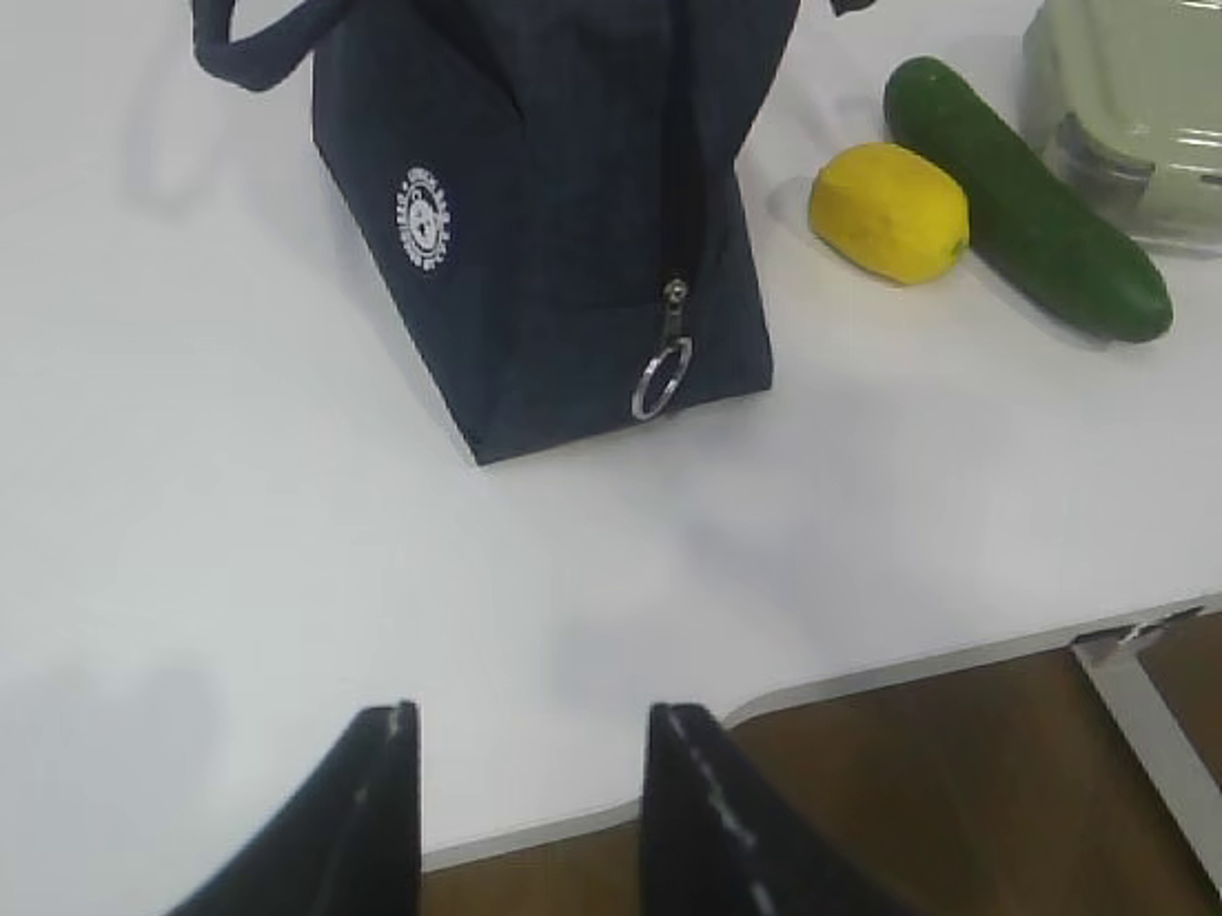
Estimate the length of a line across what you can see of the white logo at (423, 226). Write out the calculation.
Real size ≈ 3.4 cm
Edge pixels: (423, 169), (423, 269)
Size in pixels = 269 - 169 = 100 px
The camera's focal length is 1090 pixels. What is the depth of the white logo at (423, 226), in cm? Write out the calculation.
Depth = focal length × real size / size in pixels = 1090 × 3.4 / 100 = 37.1 cm
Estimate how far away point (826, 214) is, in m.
0.440
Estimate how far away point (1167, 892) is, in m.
1.048
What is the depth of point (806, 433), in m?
0.394
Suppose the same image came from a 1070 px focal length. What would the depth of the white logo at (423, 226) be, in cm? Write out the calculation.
Depth = focal length × real size / size in pixels = 1070 × 3.4 / 100 = 36.4 cm
